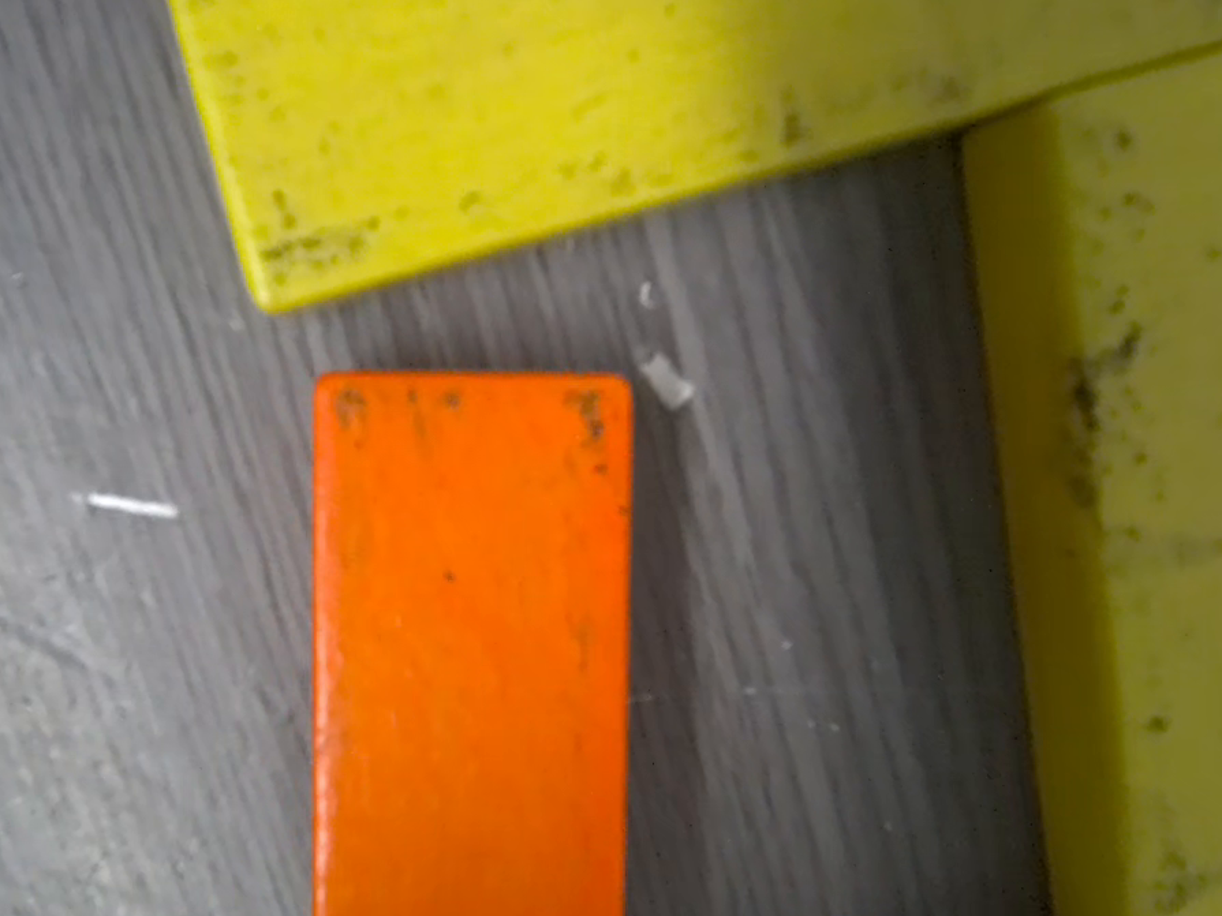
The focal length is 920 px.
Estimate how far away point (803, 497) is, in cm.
9.8
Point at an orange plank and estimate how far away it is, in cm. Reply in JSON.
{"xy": [410, 807], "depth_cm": 7.9}
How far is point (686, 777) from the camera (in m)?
0.104
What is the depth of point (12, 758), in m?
0.100
